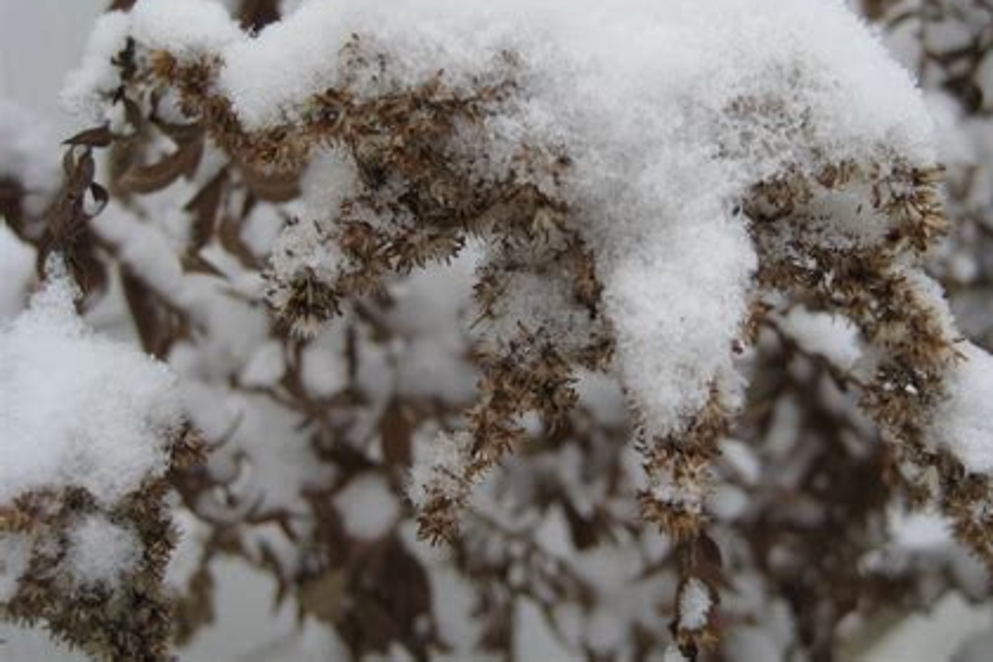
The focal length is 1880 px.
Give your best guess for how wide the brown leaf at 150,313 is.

Around 8 mm

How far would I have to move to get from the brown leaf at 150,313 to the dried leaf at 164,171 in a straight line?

Around 64 mm

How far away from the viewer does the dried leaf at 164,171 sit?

Around 357 mm

